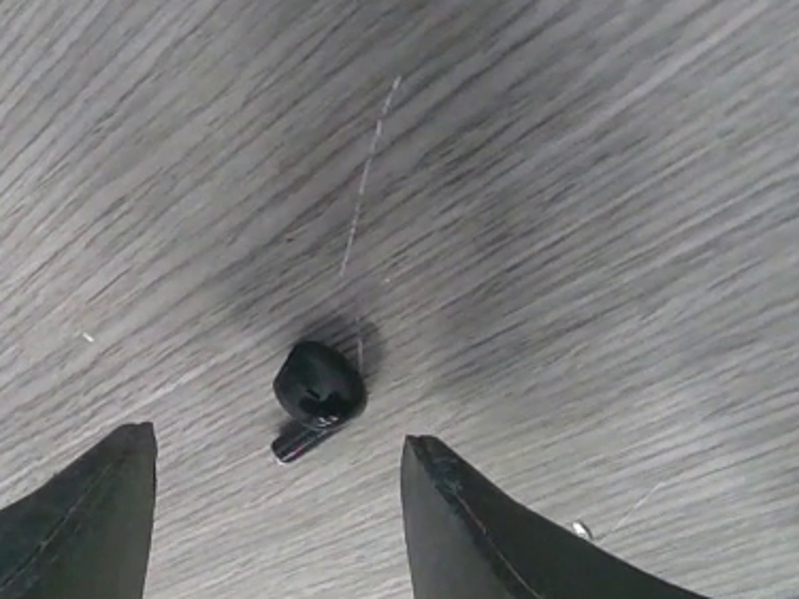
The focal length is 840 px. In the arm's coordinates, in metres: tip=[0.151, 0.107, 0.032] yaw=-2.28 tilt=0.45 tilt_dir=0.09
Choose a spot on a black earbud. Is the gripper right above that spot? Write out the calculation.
Black earbud: pixel (318, 389)
Spot straight below the gripper: (300, 414)
Offset right in the image ≈ 0.004 m
Offset up in the image ≈ 0.006 m
Image right, in the arm's axes = (cos(yaw), sin(yaw)) = (cos(-2.28), sin(-2.28)) = (-0.651, -0.759)
Image up, in the arm's axes = (-sin(yaw), cos(yaw)) = (0.759, -0.651)
Move = offset right × image right + offset up × image up = 0.004 × (-0.651, -0.759) + 0.006 × (0.759, -0.651) = (0.002, -0.007) m
New position = tip + move = (0.151, 0.107) + (0.002, -0.007) = (0.153, 0.100) m
Distance to move = √(0.002² + (-0.007)²) = 0.007 m
Lined up (within 0.02 m)? 0.007 < 0.02, so yes
